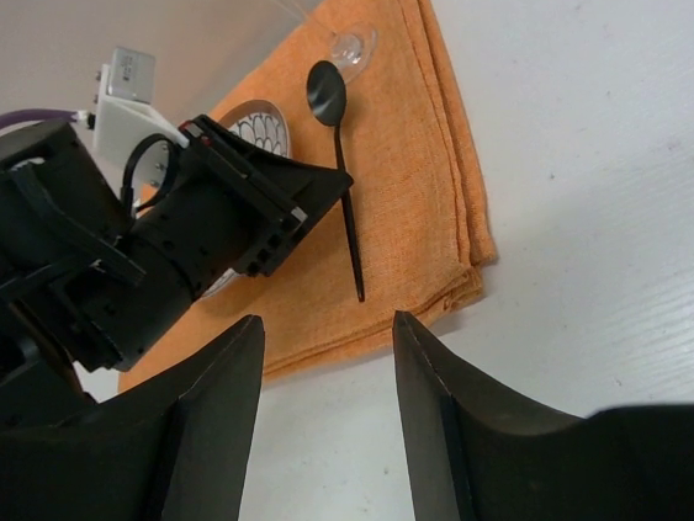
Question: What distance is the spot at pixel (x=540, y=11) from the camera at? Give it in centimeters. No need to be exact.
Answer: 33

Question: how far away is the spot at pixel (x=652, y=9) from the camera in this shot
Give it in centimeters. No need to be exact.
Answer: 27

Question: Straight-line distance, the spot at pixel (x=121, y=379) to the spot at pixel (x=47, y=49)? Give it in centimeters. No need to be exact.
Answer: 38

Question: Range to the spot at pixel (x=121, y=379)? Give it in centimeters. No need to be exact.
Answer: 54

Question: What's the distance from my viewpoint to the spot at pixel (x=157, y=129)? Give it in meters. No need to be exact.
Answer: 0.28

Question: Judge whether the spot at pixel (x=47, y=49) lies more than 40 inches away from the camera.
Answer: no

